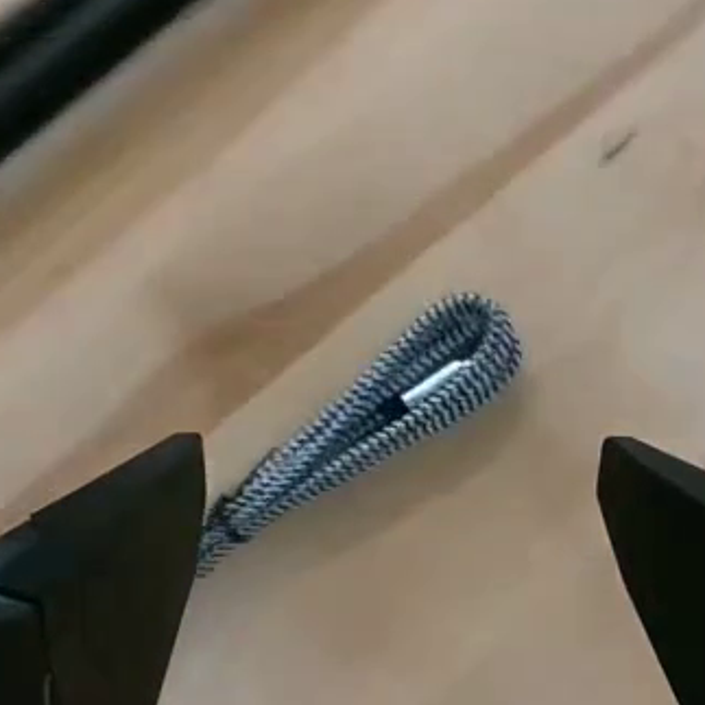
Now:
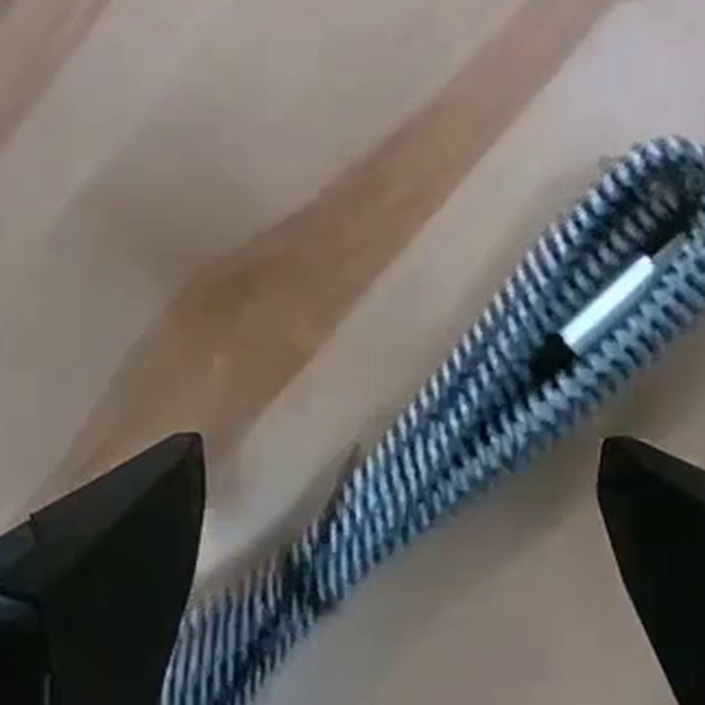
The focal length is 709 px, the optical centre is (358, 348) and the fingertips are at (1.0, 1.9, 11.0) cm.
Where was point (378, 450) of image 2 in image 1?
[284, 450]
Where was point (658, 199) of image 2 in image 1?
[465, 326]
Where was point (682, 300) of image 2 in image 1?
[471, 385]
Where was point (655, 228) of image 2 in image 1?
[464, 342]
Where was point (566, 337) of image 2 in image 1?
[403, 397]
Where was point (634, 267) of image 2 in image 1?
[450, 363]
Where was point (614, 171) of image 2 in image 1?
[437, 306]
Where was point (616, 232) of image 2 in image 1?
[441, 341]
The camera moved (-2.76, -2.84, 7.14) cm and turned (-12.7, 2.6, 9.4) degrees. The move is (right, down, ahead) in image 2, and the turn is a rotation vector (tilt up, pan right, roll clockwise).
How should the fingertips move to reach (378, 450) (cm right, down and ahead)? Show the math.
In image 1: (284, 450)
Lens distortion: small
Corrected for the turn = (284, 450) rotated by (12.7, -2.6, -9.4) degrees = (257, 306)
Parallax in y = 306 − 450 = -144 px
Pixels from centre = 306 − 348 = -42 px
Depth = (focal length × move down − pixels from centre × move ahead) / parallax = (709 × (-2.84) − (-42) × 7.14) / (-144) = (-2013.56 − (-299.88)) / (-144) = -1713.68 / (-144) = 11.9 cm
Right of the camera = (x − centre x) × depth / focal length = (378 − 358) × 11.9 / 709 = 0.3 cm
Down from the camera = (y − centre y) × depth / focal length = (450 − 348) × 11.9 / 709 = 1.7 cm
Offset = (right, down, depth) − fingertips = (0.3, 1.7, 11.9) − (1.0, 1.9, 11.0) = (-0.7, -0.2, 0.9) cm
Between the fingers? maybe
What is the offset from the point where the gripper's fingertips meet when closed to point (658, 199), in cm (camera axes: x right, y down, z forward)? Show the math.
In image 1: (465, 326)
Lens distortion: small
Corrected for the turn = (465, 326) rotated by (12.7, -2.6, -9.4) degrees = (417, 151)
Parallax in x = 417 − 658 = -241 px
Pixels from centre = 417 − 358 = 59 px
Depth = (focal length × move right − pixels from centre × move ahead) / parallax = (709 × (-2.76) − 59 × 7.14) / (-241) = (-1956.84 − 421.26) / (-241) = -2378.1 / (-241) = 9.9 cm
Right of the camera = (x − centre x) × depth / focal length = (658 − 358) × 9.9 / 709 = 4.2 cm
Down from the camera = (y − centre y) × depth / focal length = (199 − 348) × 9.9 / 709 = -2.1 cm
Offset = (right, down, depth) − fingertips = (4.2, -2.1, 9.9) − (1.0, 1.9, 11.0) = (3.2, -4.0, -1.1) cm
Between the fingers? no
